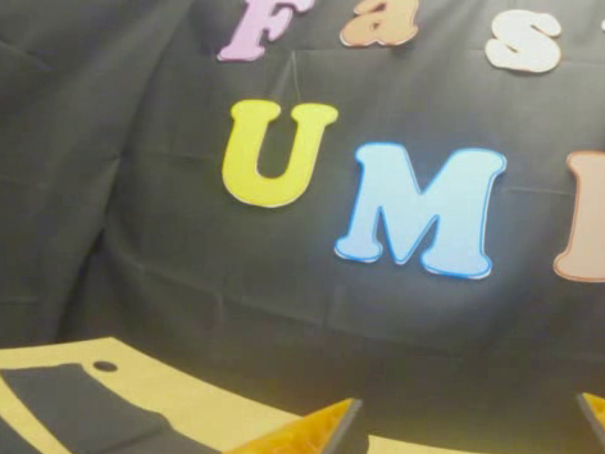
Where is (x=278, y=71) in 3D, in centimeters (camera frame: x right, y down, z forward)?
(-7.9, -39.4, 89.2)

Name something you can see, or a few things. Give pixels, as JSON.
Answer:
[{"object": "legs", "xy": [69, 403]}]

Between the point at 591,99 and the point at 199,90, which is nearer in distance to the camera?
the point at 591,99

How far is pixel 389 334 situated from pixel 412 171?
0.345m

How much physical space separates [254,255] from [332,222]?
0.187 metres

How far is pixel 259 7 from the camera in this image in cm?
97.2

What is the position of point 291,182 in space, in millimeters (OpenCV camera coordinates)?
(-24, -98, 825)

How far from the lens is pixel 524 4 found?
69.1cm

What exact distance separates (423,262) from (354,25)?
2.017ft

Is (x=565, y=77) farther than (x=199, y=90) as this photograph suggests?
No

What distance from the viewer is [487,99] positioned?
69.4cm

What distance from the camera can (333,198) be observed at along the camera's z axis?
791 millimetres

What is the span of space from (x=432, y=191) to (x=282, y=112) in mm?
385

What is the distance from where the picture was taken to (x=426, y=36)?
760mm

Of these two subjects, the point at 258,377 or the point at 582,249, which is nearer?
the point at 582,249

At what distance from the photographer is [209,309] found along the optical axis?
0.882 meters

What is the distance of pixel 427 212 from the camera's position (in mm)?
711

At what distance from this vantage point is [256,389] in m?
0.826
